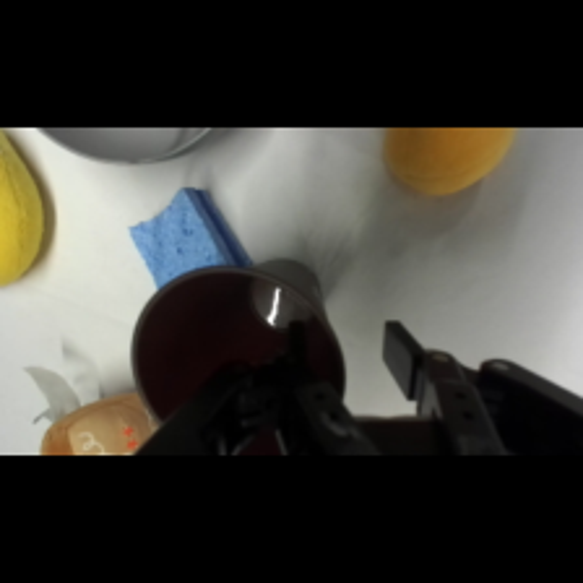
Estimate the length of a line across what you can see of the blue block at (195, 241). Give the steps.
Actual span ≈ 6.2 cm
Edge pixels: (151, 270), (225, 222)
Span in the image = √((225 - 151)² + (270 - 222)²) = 88 px
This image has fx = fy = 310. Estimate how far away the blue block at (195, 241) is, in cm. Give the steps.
Depth = focal length × actual span / span in the image = 310 × 6.2 / 88 = 21.8 cm
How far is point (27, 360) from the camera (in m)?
0.317
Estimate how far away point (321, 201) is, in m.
0.233
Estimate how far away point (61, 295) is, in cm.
29.1
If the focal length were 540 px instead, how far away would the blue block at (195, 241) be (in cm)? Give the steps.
Depth = focal length × actual span / span in the image = 540 × 6.2 / 88 = 38.0 cm
